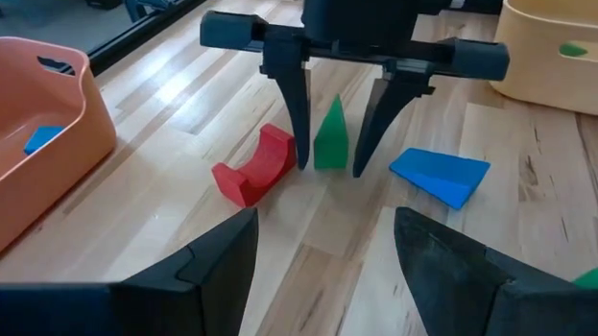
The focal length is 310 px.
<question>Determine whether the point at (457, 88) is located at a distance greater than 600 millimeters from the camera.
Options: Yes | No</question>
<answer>No</answer>
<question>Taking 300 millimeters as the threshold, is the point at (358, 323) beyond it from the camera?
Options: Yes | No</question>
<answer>No</answer>
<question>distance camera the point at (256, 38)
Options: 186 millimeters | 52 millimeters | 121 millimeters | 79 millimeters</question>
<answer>186 millimeters</answer>
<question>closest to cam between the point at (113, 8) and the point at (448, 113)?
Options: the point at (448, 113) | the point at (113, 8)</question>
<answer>the point at (448, 113)</answer>
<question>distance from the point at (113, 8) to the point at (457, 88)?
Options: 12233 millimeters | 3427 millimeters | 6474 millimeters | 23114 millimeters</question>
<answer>3427 millimeters</answer>
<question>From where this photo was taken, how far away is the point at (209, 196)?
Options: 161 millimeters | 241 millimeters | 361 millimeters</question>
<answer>241 millimeters</answer>
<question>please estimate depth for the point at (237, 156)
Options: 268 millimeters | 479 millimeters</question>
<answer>268 millimeters</answer>
